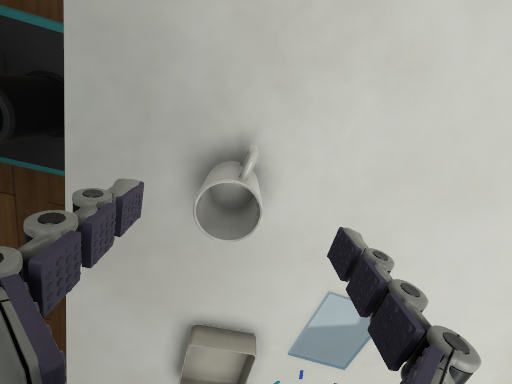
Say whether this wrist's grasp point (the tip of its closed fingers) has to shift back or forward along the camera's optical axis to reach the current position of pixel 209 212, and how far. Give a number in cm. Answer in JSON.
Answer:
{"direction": "forward", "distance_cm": 19.5}

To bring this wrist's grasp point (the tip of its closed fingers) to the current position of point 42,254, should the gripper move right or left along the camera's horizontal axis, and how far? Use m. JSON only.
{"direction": "left", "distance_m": 0.055}

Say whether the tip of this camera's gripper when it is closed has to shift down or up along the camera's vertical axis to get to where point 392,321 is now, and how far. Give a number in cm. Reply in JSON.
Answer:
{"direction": "down", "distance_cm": 3.3}

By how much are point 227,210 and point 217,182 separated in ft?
0.361

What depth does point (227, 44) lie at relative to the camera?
313mm

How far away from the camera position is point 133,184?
0.128 m

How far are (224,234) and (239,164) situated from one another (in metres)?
0.101

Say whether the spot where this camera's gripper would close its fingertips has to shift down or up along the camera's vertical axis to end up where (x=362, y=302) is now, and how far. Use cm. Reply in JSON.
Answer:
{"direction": "down", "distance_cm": 3.4}

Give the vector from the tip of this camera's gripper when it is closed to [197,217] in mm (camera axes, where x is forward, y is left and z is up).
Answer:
(149, 62, -13)

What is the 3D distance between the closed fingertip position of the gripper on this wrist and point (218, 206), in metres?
0.237

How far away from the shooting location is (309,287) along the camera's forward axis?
46.2cm

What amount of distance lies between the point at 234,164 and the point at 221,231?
0.094m

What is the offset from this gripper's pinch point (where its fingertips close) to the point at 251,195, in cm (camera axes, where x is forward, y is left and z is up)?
(23.5, -0.1, 1.2)

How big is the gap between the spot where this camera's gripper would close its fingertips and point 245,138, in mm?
229

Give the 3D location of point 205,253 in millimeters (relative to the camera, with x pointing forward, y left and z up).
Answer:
(427, 87, -106)

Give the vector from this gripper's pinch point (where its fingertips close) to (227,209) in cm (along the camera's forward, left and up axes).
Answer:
(23.6, 3.6, -1.0)

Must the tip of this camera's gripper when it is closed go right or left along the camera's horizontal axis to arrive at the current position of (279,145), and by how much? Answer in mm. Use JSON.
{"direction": "right", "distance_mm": 43}

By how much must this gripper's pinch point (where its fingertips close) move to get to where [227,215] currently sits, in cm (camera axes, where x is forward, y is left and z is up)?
(21.8, 3.4, -1.7)

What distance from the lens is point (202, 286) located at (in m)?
0.452

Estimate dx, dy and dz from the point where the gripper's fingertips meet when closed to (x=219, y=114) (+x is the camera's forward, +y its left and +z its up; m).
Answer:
(0.195, 0.043, 0.125)
